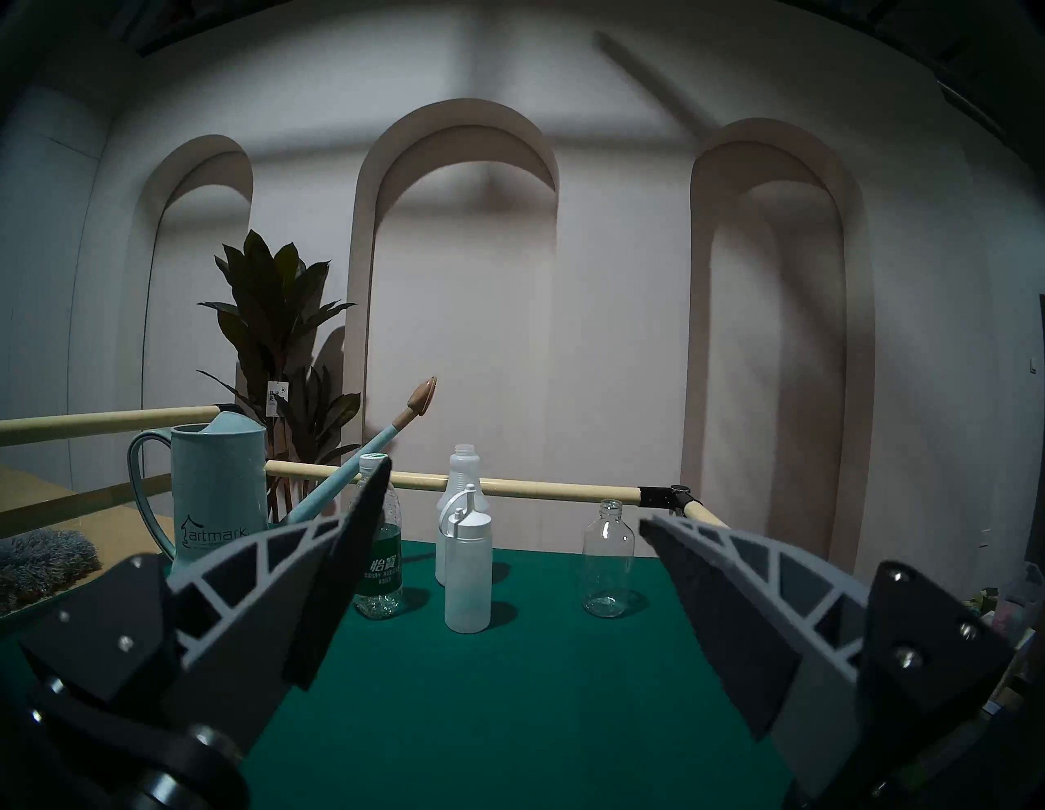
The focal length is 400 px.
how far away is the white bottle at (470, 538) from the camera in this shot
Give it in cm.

Looks like 41.4cm.

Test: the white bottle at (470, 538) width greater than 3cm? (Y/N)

Y

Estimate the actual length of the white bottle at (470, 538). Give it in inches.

About 6.2in.

